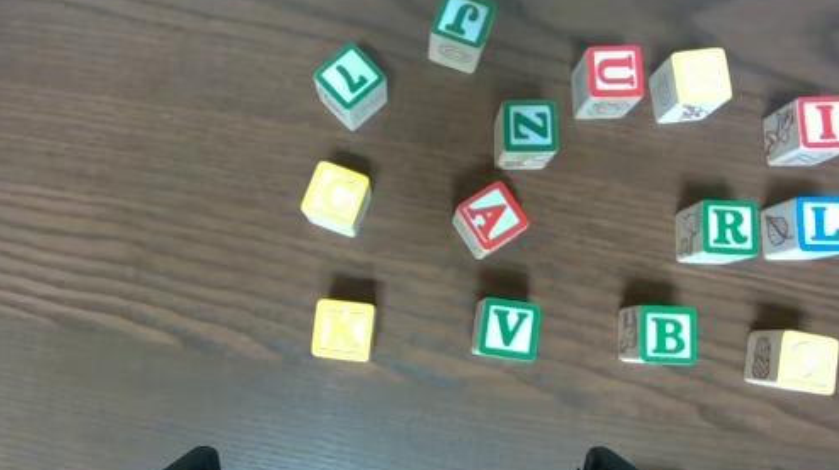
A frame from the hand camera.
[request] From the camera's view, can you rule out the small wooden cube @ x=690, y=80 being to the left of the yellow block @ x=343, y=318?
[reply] Yes.
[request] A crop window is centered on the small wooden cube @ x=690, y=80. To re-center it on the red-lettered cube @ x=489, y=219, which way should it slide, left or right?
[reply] Left.
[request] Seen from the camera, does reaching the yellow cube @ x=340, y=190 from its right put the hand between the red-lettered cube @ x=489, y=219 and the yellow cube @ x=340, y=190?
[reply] Yes.
